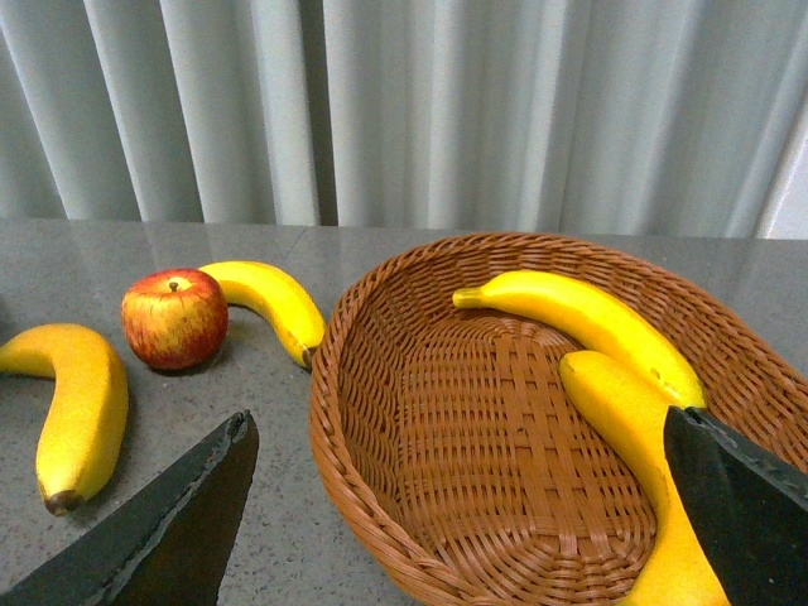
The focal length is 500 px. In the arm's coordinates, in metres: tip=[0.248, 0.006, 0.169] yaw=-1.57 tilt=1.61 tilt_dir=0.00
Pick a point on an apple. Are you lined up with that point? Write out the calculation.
Apple: at (174, 308)
Where the gripper would land if lowered straight down: below the image
Gap right in the image ≈ -0.168 m
Gap up in the image ≈ 0.227 m
Image right, in the arm's axes = (cos(yaw), sin(yaw)) = (cos(-1.57), sin(-1.57)) = (0.001, -1.000)
Image up, in the arm's axes = (-sin(yaw), cos(yaw)) = (1.000, 0.001)
Move = gap right · image right + gap up · image up = -0.168 · (0.001, -1.000) + 0.227 · (1.000, 0.001) = (0.227, 0.168) m
Target = tip + move = (0.248, 0.006) + (0.227, 0.168) = (0.475, 0.174) m
Length of the move = √(0.227² + 0.168²) = 0.282 m
Lined up (within 0.02 m)? 0.282 ≥ 0.02, so no
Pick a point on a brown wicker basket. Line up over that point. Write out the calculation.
Brown wicker basket: at (463, 472)
Where the gripper would land if lowered straight down: below the image
Gap right in the image ≈ 0.022 m
Gap up in the image ≈ 0.126 m
Image right, in the arm's axes = (cos(yaw), sin(yaw)) = (cos(-1.57), sin(-1.57)) = (0.001, -1.000)
Image up, in the arm's axes = (-sin(yaw), cos(yaw)) = (1.000, 0.001)
Move = gap right · image right + gap up · image up = 0.022 · (0.001, -1.000) + 0.126 · (1.000, 0.001) = (0.126, -0.022) m
Target = tip + move = (0.248, 0.006) + (0.126, -0.022) = (0.374, -0.016) m
Length of the move = √(0.126² + (-0.022)²) = 0.128 m
Lined up already (within 0.02 m)? 0.128 ≥ 0.02, so no
